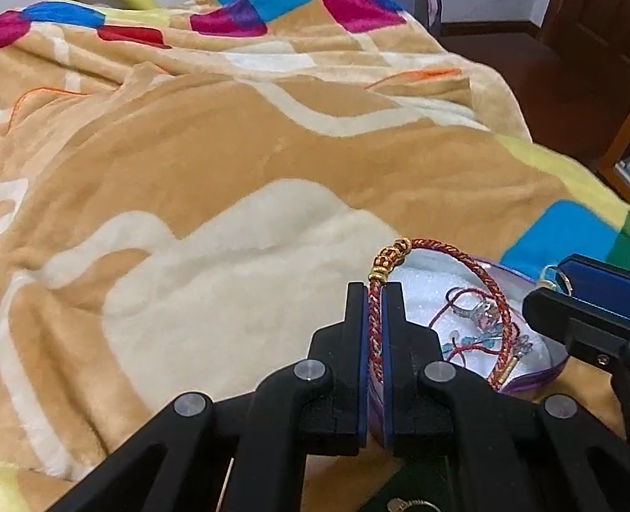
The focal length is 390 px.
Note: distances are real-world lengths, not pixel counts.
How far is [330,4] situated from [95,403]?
58.7cm

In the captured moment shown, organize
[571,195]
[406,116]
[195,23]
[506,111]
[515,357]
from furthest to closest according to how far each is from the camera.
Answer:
1. [195,23]
2. [506,111]
3. [406,116]
4. [571,195]
5. [515,357]

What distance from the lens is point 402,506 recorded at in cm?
13.6

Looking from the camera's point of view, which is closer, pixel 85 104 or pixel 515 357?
pixel 515 357

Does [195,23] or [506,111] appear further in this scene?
[195,23]

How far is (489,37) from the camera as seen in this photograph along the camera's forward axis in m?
1.559

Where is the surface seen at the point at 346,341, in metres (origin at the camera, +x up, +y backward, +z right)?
(-0.022, -0.097, 0.008)

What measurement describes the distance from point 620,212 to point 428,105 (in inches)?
8.07

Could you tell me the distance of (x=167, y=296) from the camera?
199mm

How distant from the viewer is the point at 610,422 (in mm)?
135

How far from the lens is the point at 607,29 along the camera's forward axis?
115.3cm

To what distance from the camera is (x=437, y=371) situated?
7.9 centimetres

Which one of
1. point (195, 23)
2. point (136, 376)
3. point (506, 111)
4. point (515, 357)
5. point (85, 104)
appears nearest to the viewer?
point (515, 357)

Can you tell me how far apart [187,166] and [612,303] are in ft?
0.767

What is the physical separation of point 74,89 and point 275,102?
0.953 ft

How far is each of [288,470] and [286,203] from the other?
18.0 centimetres

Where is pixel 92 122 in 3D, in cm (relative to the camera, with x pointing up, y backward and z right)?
(8.8, -23.7, -16.6)

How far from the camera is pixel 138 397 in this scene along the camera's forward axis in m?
0.166

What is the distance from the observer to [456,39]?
151.1 centimetres

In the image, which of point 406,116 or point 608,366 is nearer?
point 608,366

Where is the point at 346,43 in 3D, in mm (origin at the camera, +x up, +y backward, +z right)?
(298, -489, 37)

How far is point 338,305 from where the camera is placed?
0.199m

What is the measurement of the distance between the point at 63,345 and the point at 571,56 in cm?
213.6
